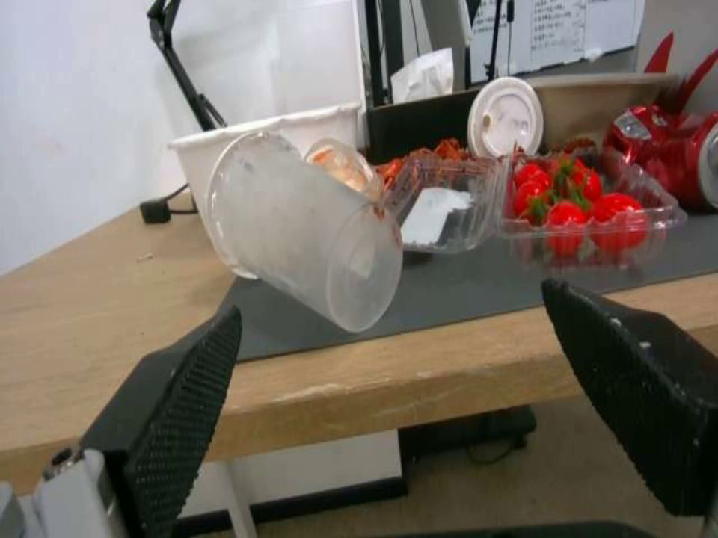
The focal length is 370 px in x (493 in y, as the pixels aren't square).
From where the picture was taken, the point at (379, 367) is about 18.6 cm away.
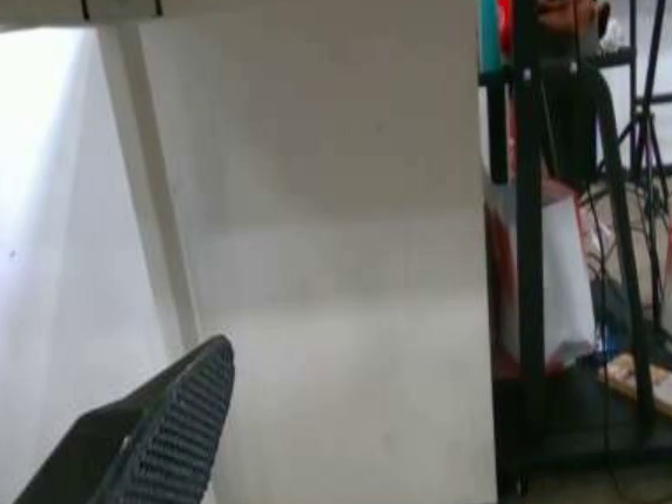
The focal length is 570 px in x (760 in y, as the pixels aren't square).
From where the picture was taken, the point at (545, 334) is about 105.0 cm away.
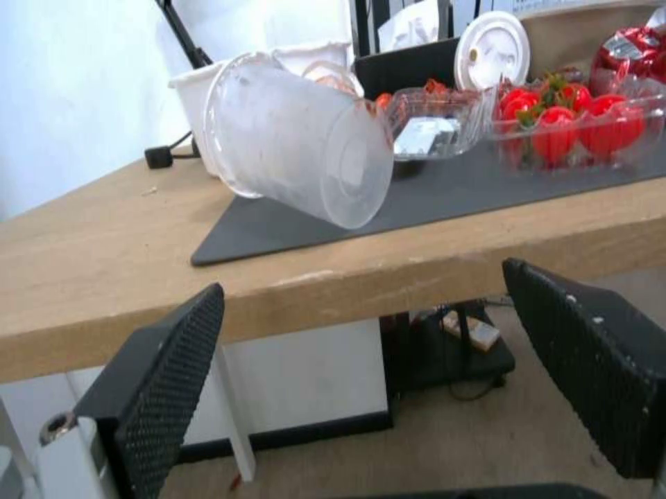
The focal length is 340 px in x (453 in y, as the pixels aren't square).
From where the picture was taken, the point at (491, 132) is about 21.3 cm away.
